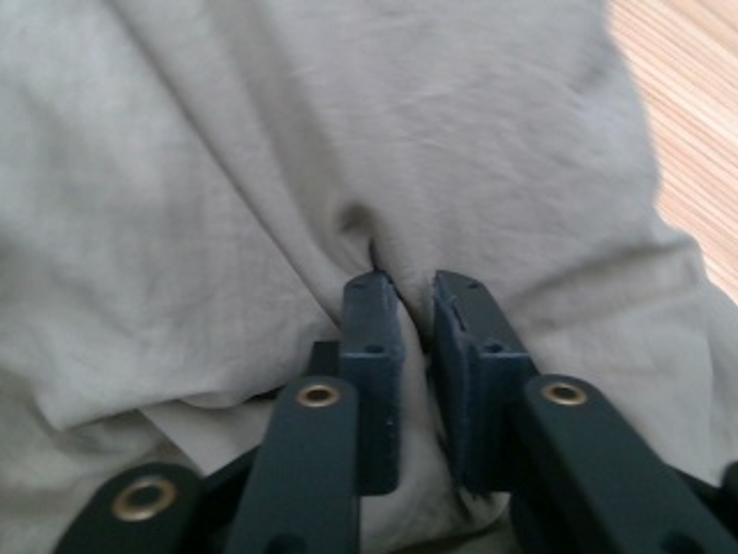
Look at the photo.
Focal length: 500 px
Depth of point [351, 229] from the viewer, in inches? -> Roughly 4.9 inches.
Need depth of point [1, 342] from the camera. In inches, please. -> 4.1 inches from the camera.
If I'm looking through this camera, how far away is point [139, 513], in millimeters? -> It's 56 millimeters away.
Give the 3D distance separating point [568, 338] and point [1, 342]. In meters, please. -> 0.130 meters
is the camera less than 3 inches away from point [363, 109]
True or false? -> false
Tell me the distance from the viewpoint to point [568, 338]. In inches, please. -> That's 5.0 inches.
